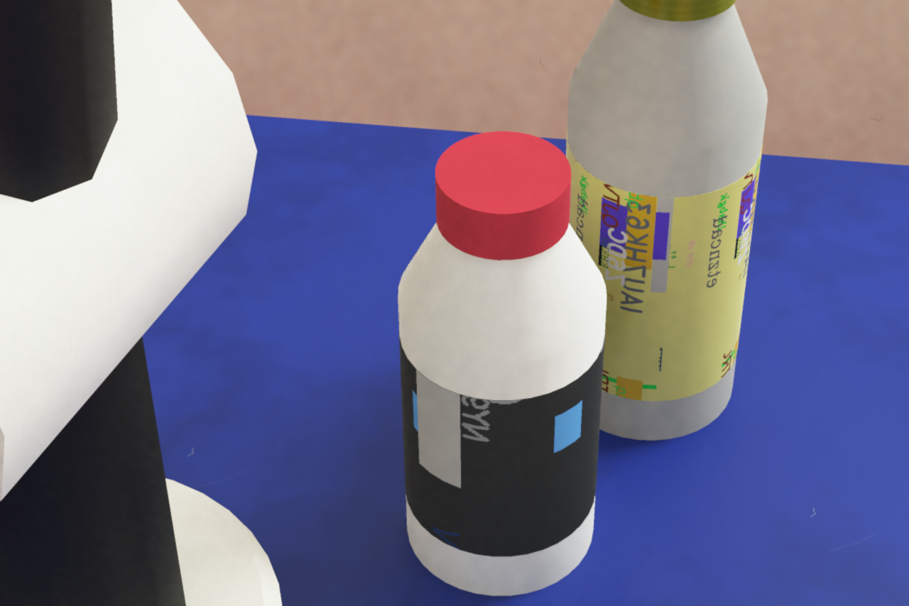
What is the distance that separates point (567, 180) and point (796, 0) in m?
0.408

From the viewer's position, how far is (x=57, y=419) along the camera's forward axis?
32.6 cm

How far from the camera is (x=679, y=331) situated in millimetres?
486

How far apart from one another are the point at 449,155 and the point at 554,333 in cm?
4.6

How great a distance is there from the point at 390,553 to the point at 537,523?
0.153 feet

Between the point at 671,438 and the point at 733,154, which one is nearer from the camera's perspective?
the point at 733,154

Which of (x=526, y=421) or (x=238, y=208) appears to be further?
(x=526, y=421)

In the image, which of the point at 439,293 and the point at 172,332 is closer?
the point at 439,293

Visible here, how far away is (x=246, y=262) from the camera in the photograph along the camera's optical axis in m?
0.570

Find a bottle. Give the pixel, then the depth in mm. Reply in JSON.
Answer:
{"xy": [501, 372], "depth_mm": 420}

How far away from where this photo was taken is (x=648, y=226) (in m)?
0.463

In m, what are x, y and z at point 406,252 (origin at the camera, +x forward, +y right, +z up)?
(0.573, -0.015, 0.016)

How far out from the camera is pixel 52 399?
31.9 cm

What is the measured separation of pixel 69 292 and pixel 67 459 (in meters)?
0.049

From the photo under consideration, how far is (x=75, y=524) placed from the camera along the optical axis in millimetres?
365

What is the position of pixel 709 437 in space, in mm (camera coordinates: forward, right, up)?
(513, 70, -37)

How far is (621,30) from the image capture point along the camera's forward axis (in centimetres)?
44.5

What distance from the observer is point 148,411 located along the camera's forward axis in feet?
1.234
